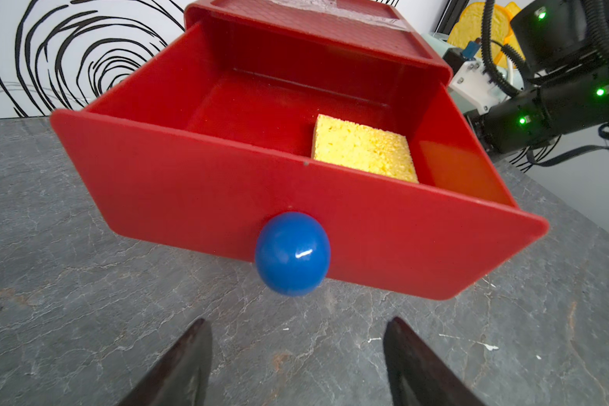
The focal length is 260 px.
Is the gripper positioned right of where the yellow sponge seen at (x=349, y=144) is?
no

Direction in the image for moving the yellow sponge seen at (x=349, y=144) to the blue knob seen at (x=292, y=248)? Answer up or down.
down

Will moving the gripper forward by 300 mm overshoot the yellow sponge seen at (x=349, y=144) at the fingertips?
yes

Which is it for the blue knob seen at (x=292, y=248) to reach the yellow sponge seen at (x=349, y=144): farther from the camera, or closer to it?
farther

